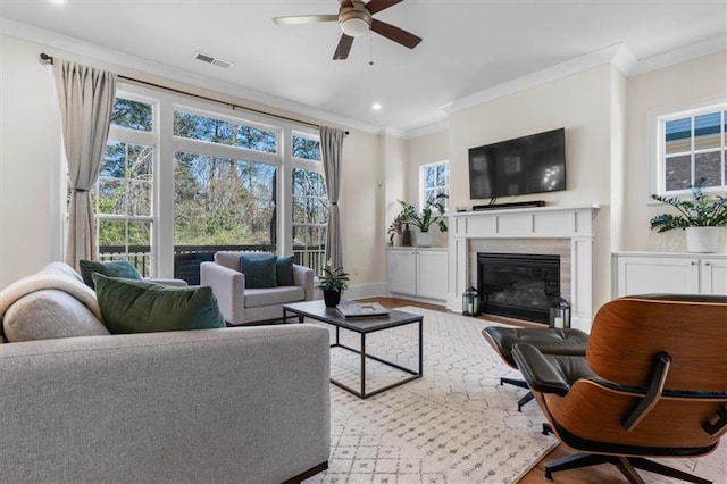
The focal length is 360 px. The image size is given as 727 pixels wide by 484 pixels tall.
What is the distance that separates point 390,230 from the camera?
639cm

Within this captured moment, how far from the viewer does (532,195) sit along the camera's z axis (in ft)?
14.5

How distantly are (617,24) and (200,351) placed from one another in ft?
13.9

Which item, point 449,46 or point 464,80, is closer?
point 449,46

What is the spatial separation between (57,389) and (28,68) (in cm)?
385

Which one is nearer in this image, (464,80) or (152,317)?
(152,317)

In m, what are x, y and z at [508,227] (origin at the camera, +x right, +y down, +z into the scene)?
(1.81, -0.18, 4.50)

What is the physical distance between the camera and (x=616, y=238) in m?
3.87

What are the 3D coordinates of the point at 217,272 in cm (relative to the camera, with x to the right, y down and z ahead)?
(-156, 32, 385)

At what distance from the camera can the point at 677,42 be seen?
3.57m

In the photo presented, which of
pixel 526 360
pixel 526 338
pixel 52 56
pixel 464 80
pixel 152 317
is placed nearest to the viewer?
pixel 152 317

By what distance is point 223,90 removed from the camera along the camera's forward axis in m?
4.54

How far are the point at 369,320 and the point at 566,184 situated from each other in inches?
119

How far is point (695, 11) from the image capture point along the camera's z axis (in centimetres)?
310

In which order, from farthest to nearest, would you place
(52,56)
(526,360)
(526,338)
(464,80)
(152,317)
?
(464,80) > (52,56) > (526,338) > (526,360) > (152,317)

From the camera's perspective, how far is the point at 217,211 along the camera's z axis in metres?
4.66

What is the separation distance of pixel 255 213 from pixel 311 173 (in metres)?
1.16

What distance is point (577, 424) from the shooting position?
135cm

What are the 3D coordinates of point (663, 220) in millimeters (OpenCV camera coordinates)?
(3091, -216, 3695)

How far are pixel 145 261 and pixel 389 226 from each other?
12.3ft

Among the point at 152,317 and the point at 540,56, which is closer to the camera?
the point at 152,317

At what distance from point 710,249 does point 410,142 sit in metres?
4.45

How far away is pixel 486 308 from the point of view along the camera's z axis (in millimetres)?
4840
